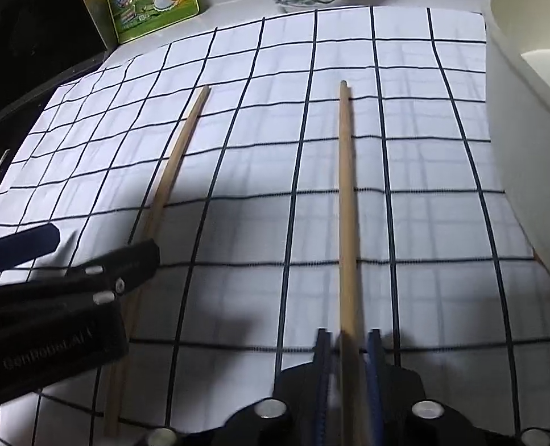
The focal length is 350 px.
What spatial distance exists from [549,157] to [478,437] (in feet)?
0.285

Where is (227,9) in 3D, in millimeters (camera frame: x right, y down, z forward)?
(-72, -266, 378)

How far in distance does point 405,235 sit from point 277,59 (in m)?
0.181

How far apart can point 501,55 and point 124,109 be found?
0.923 ft

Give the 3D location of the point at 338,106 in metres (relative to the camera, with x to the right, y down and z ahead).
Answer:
(0.037, -0.073, 0.208)

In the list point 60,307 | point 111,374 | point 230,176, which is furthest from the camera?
point 230,176

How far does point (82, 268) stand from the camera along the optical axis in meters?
0.119

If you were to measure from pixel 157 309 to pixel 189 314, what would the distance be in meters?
0.018

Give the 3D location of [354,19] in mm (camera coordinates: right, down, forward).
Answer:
(56, -172, 251)

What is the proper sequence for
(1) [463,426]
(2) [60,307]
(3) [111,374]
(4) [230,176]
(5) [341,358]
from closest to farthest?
(1) [463,426], (2) [60,307], (5) [341,358], (3) [111,374], (4) [230,176]

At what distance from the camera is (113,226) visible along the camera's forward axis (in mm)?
199

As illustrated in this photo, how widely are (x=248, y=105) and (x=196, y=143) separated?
44 mm

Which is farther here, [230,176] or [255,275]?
[230,176]

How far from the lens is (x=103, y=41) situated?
386 millimetres

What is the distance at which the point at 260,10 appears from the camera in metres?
0.350

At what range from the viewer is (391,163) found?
17.3cm

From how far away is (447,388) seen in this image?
10.7cm

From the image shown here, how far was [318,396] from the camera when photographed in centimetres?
8.3

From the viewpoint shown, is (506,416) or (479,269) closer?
(506,416)

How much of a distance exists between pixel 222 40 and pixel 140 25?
20.6 cm

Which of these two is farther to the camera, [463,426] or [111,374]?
[111,374]

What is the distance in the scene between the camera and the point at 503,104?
0.361 feet

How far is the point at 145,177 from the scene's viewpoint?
215 millimetres
